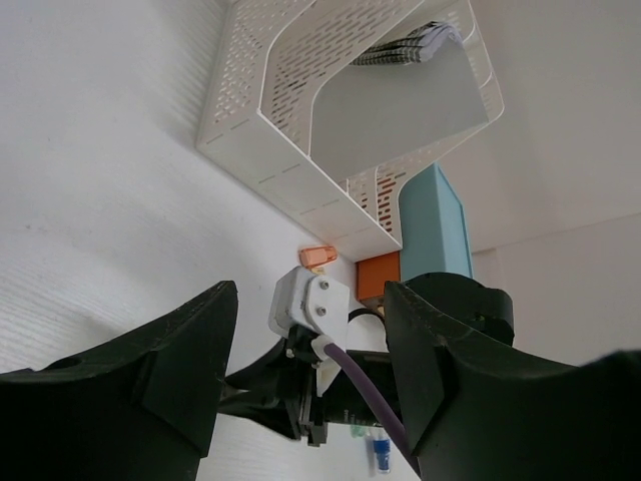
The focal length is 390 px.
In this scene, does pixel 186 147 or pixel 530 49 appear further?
pixel 530 49

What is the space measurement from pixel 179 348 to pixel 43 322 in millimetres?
224

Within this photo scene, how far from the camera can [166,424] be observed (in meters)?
0.083

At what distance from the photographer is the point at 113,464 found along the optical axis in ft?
0.221

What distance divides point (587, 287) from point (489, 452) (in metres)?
1.007

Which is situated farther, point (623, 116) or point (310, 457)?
point (623, 116)

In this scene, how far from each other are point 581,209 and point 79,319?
1.001 m

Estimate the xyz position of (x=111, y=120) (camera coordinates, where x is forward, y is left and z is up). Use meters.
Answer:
(0.333, 0.181, 0.107)

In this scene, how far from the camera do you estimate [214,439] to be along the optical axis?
0.340m

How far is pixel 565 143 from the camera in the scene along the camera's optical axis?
753 mm

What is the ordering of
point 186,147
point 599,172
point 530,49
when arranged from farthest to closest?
point 599,172 > point 530,49 > point 186,147

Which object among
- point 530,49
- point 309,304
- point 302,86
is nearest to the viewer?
point 309,304

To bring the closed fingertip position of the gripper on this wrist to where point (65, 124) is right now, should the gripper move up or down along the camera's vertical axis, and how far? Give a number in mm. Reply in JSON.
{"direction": "up", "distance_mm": 110}

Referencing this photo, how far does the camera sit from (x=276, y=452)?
39.8cm

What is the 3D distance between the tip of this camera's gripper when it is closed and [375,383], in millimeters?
160

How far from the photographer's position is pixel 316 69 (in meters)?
0.484

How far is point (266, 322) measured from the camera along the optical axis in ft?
1.422

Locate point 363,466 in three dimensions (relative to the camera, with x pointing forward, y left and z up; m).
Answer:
(0.519, -0.053, -0.294)

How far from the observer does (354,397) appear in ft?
0.920

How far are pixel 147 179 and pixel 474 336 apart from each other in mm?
332

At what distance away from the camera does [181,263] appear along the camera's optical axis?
1.175 feet

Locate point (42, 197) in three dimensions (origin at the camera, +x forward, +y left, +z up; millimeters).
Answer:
(272, 197, 34)

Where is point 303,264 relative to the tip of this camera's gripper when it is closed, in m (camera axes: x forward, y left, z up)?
(0.368, 0.019, -0.007)

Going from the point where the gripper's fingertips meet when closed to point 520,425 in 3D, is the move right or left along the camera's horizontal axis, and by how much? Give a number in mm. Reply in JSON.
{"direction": "right", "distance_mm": 32}

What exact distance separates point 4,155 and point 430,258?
1.609 ft

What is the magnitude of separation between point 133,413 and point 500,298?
9.31 inches

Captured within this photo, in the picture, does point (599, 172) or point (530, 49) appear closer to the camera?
point (530, 49)
